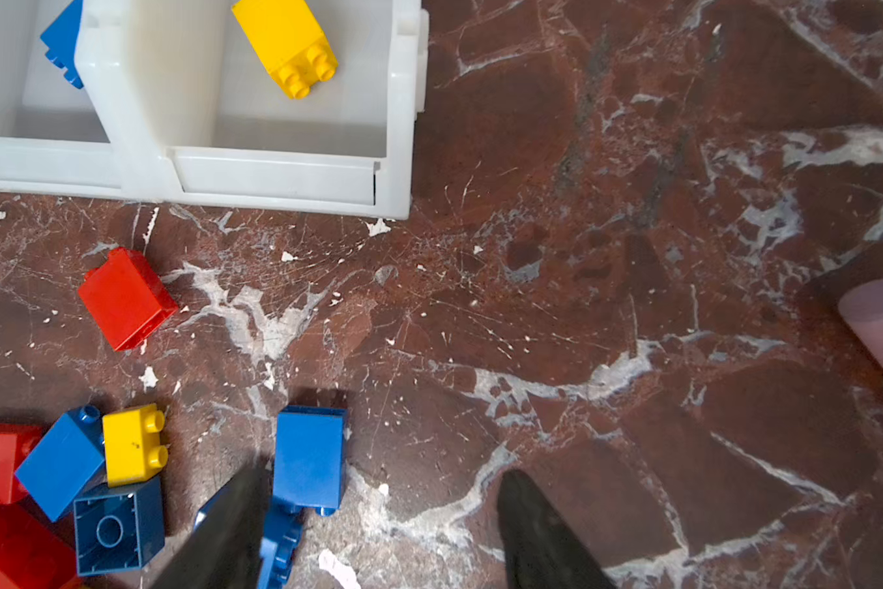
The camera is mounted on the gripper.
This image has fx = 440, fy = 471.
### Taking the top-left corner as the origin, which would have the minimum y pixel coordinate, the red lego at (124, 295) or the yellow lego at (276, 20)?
the yellow lego

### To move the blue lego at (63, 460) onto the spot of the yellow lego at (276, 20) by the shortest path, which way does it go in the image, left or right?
right

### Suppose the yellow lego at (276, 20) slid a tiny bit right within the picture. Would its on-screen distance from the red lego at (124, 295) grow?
yes

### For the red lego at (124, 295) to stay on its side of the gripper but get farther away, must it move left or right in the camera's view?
left

